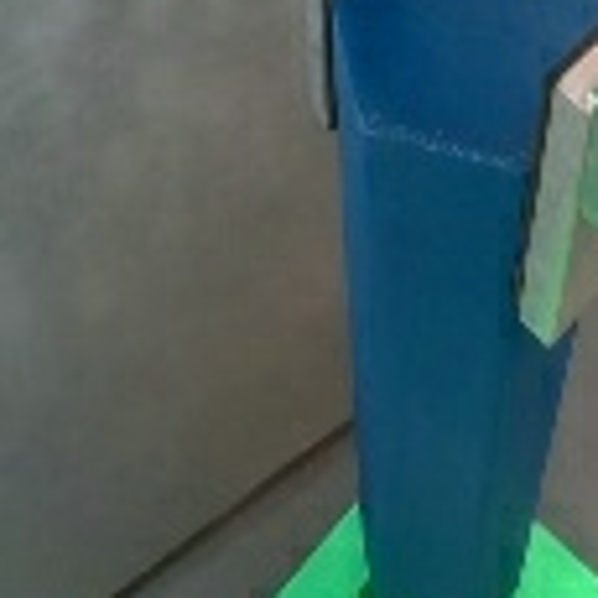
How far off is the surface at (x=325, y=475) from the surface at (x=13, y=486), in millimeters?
125
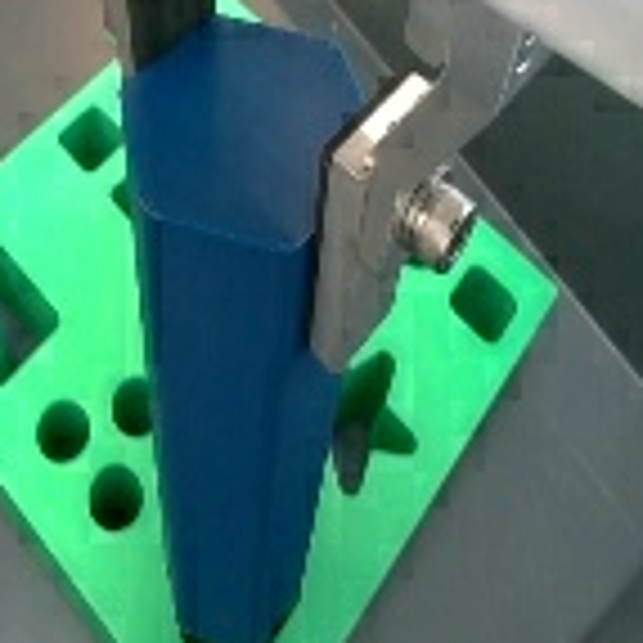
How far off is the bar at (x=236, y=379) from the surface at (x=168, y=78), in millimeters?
46
